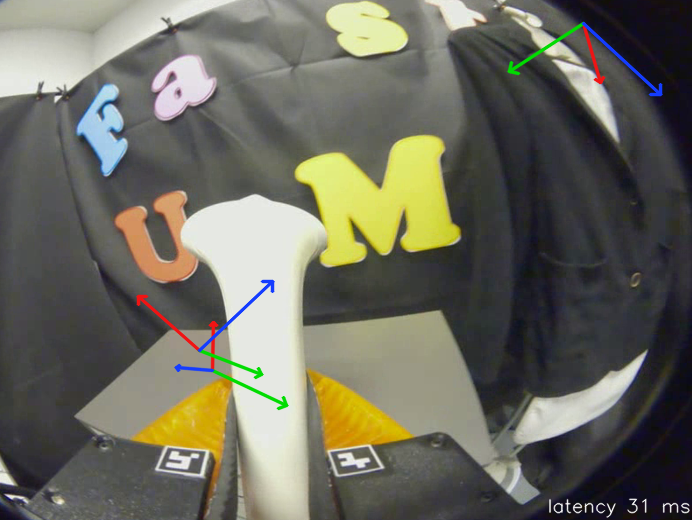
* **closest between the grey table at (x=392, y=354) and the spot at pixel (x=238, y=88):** the grey table at (x=392, y=354)
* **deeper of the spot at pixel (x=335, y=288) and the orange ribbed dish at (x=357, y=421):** the spot at pixel (x=335, y=288)
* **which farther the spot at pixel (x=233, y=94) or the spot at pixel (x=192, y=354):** the spot at pixel (x=233, y=94)
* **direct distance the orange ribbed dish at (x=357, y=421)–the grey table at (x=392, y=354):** 26.5 centimetres
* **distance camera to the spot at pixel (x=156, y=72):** 50.1 centimetres
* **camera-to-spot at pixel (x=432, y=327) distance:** 39.2 centimetres
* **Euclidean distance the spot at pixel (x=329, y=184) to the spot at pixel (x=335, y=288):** 29.8 centimetres
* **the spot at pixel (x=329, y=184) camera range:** 64.1 centimetres
